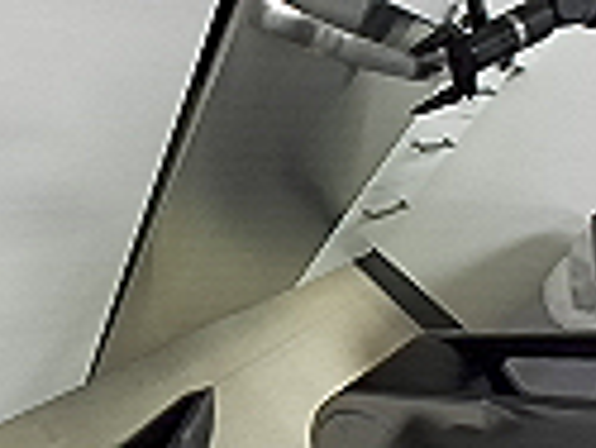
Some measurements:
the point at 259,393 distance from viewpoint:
104 centimeters.
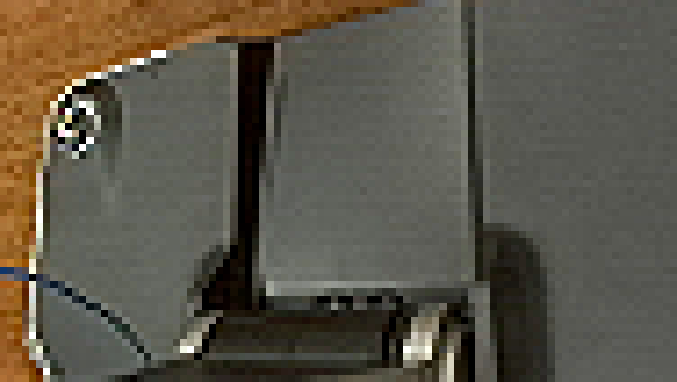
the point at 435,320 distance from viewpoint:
36 centimeters.
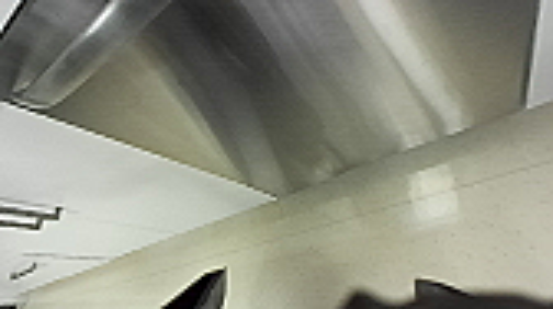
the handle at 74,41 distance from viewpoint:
28 centimeters.
